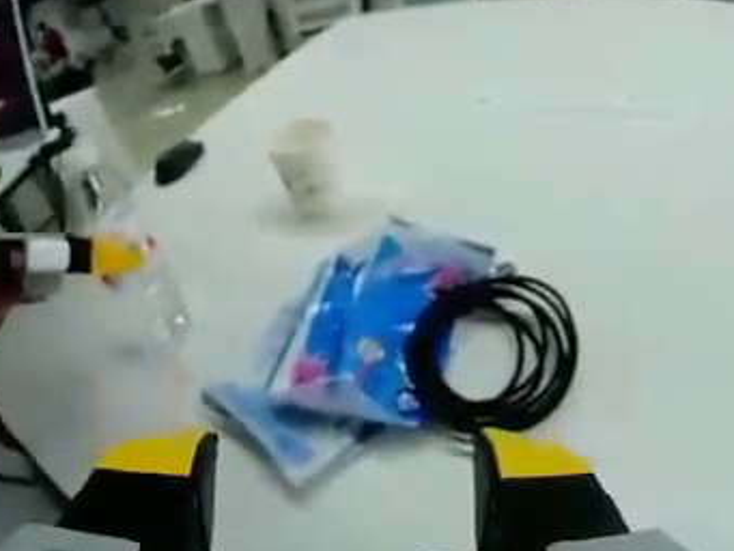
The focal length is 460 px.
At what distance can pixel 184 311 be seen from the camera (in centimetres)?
37.9

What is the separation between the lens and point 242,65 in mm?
3475

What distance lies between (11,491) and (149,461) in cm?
34.1

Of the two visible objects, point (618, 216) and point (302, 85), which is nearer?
point (618, 216)

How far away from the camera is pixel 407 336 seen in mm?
302

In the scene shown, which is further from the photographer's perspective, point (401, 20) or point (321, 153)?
point (401, 20)

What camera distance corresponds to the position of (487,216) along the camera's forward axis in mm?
391

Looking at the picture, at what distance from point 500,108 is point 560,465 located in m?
0.513

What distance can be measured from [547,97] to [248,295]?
16.93 inches

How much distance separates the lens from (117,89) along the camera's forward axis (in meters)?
4.030

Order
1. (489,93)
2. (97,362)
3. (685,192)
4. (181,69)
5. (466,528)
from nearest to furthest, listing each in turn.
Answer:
1. (466,528)
2. (685,192)
3. (97,362)
4. (489,93)
5. (181,69)

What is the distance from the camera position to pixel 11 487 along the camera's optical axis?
27.1cm

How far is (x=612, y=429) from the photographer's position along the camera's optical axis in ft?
0.758

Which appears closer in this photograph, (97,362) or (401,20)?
(97,362)

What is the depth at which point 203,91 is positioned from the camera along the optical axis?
3337 millimetres

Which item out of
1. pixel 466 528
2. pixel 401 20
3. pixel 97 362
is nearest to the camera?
pixel 466 528

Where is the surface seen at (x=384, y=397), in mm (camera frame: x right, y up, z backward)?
(11, -75, -275)

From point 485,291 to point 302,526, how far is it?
0.191 m

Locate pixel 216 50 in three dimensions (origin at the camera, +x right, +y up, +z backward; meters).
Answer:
(-1.293, 1.926, -3.425)

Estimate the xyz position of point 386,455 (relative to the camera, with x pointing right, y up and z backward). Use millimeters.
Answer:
(13, -110, -263)

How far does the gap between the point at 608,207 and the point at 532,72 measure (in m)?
0.323

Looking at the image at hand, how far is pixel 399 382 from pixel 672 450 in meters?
0.178

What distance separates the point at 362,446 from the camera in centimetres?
27.0
